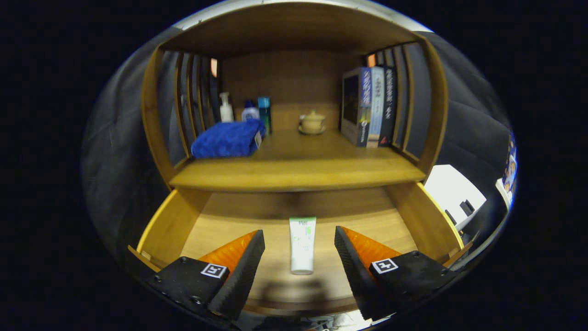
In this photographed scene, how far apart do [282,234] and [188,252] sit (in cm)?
22.4

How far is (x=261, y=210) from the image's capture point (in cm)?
33.5

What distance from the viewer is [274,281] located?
18.1 centimetres

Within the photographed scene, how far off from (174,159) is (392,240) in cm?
57.2

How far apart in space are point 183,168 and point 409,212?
0.556m

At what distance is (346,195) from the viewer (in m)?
0.369

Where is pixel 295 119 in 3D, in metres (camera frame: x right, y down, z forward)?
(-0.012, -0.231, 0.548)

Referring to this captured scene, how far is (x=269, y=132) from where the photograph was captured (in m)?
0.523

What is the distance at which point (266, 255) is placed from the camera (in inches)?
9.07

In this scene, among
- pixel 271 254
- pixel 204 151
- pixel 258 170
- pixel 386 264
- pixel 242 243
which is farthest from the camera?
pixel 204 151

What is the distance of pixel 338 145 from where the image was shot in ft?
1.317

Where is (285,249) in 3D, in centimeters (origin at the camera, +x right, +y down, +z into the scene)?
(-2.3, 16.6, 24.2)

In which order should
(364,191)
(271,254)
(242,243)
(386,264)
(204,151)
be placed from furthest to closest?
(364,191), (204,151), (271,254), (242,243), (386,264)

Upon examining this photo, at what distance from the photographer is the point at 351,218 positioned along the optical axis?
0.997 ft

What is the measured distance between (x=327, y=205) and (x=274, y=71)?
54.4 cm

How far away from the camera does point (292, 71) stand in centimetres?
43.6

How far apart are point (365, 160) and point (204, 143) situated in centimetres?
40.3

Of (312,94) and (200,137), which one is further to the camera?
(312,94)

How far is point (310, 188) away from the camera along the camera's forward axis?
24.7 cm

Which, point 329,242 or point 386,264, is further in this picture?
point 329,242

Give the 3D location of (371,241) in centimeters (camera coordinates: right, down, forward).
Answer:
(6.3, 6.8, 10.4)

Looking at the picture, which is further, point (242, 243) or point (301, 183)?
point (301, 183)

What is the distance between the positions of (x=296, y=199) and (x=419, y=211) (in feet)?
0.957
